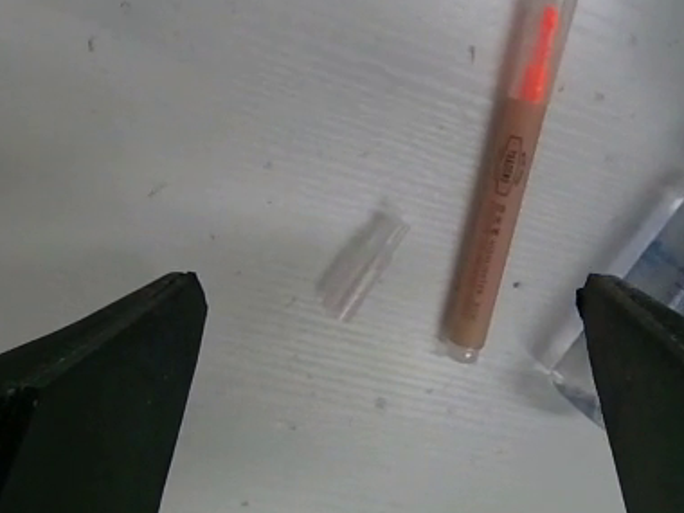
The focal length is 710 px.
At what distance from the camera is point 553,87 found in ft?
0.629

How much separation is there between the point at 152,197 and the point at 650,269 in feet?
0.493

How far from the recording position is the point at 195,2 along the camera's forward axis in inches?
6.74

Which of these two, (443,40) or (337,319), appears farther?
(337,319)

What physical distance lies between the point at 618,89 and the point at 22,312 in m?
0.175

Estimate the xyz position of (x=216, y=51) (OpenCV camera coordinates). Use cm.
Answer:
(-3.1, -5.1, 17.6)

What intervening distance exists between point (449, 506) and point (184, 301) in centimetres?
13.9

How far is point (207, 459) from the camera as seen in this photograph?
0.214m

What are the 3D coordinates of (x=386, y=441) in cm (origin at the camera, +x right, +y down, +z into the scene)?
(1.4, 5.8, 22.5)

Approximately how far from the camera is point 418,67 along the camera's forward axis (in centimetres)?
18.7

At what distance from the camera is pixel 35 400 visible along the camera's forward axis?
0.300 ft

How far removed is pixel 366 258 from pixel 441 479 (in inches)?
3.30

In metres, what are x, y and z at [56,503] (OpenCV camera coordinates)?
(-0.037, 0.032, 0.098)

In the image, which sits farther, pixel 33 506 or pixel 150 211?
pixel 150 211

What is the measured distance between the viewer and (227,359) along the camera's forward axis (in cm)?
20.5

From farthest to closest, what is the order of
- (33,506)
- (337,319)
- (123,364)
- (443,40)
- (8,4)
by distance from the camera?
(337,319), (443,40), (8,4), (123,364), (33,506)

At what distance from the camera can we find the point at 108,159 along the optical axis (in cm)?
18.0

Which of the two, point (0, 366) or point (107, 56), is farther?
point (107, 56)

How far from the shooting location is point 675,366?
94 millimetres

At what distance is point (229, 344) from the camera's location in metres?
0.204

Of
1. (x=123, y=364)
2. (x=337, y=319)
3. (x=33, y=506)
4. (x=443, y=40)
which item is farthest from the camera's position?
(x=337, y=319)

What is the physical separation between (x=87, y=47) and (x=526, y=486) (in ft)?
0.635

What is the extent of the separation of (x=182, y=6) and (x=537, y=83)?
0.095 metres
